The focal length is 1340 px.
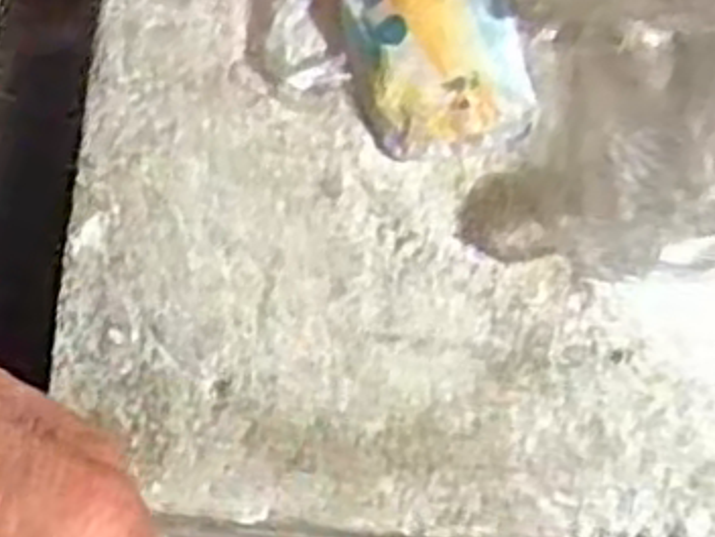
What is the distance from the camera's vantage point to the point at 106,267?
468 millimetres

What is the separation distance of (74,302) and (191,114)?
8.0cm

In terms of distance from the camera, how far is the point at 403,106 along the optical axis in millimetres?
475

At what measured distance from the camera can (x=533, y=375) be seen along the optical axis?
0.468 metres

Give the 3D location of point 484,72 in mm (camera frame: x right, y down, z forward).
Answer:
(44, -69, 473)

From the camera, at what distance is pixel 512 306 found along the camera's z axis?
473 millimetres

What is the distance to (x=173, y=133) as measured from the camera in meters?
0.482

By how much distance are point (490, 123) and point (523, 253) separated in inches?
1.86

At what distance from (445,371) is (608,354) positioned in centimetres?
5.7

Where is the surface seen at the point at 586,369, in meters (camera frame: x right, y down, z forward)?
(0.079, 0.035, 0.470)

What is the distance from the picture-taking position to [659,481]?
1.510 ft

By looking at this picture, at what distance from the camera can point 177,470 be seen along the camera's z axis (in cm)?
45.1

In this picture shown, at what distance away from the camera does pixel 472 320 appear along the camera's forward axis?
1.547 feet

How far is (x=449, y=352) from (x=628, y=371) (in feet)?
0.204

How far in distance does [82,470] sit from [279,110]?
0.285 meters

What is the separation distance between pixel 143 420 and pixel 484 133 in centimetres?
15.6

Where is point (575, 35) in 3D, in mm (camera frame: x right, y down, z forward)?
(79, -84, 490)

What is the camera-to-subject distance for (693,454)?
0.463 m
